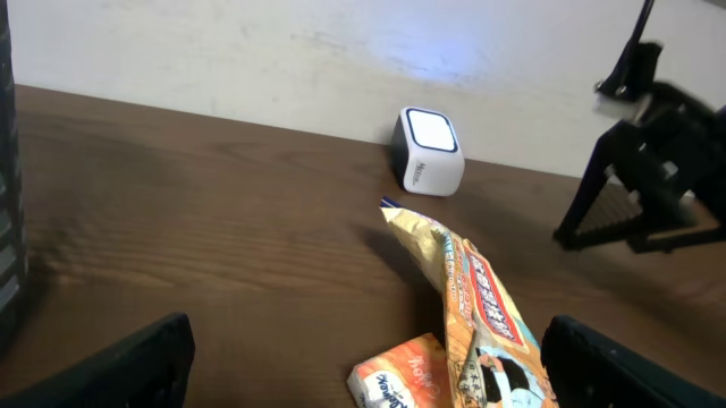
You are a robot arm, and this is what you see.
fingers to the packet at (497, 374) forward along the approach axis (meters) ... 0.08
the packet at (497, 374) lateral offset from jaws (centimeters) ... right 8
